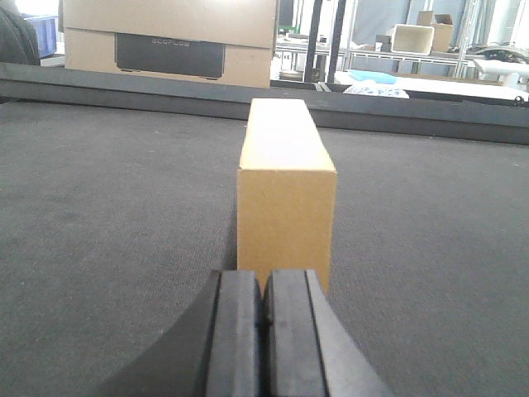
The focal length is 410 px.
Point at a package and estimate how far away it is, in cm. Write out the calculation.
Position in the image: (287, 171)
Opposite edges: (237, 192), (335, 195)
Apparent size = sqrt((335 - 237)^2 + (195 - 192)^2) = 98 px
Physical size: about 5.3 cm
Depth = focal length * physical size / apparent size = 410 * 5.3 / 98 = 22.2 cm
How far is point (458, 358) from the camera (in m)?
0.309
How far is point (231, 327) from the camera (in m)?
0.093
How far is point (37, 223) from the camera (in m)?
0.449
